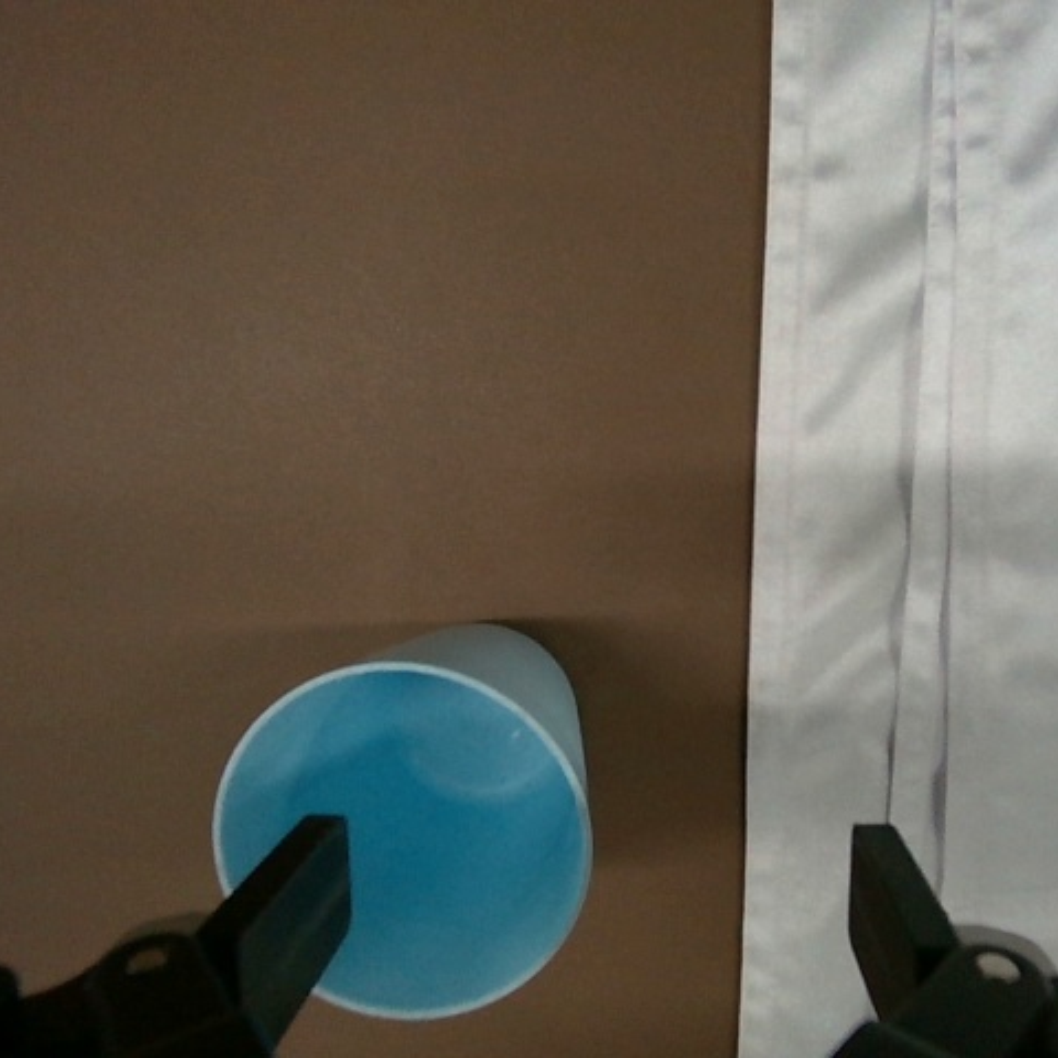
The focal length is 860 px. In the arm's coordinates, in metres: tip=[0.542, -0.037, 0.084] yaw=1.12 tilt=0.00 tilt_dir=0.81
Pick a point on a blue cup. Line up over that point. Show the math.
Blue cup: at (439, 743)
Going straight down, the gripper lands at: (619, 721)
Error right in the image ≈ -0.054 m
Error up in the image ≈ -0.006 m
Image right, in the arm's axes = (cos(yaw), sin(yaw)) = (cos(1.12), sin(1.12)) = (0.436, 0.900)
Image up, in the arm's axes = (-sin(yaw), cos(yaw)) = (-0.900, 0.436)
Move = error right × image right + error up × image up = -0.054 × (0.436, 0.900) + (-0.006) × (-0.900, 0.436) = (-0.018, -0.051) m
Goal = tip + move = (0.542, -0.037) + (-0.018, -0.051) = (0.524, -0.088) m
Length of the move = √((-0.018)² + (-0.051)²) = 0.054 m
Lined up before the move (within 0.02 m)? 0.054 ≥ 0.02, so no
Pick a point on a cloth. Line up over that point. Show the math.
Cloth: at (1052, 594)
Going straight down, the gripper lands at: (619, 721)
Error right in the image ≈ 0.127 m
Error up in the image ≈ 0.035 m
Image right, in the arm's axes = (cos(yaw), sin(yaw)) = (cos(1.12), sin(1.12)) = (0.436, 0.900)
Image up, in the arm's axes = (-sin(yaw), cos(yaw)) = (-0.900, 0.436)
Move = error right × image right + error up × image up = 0.127 × (0.436, 0.900) + 0.035 × (-0.900, 0.436) = (0.024, 0.130) m
Goal = tip + move = (0.542, -0.037) + (0.024, 0.130) = (0.566, 0.093) m
Length of the move = √(0.024² + 0.130²) = 0.132 m
Lined up before the move (within 0.02 m)? 0.132 ≥ 0.02, so no
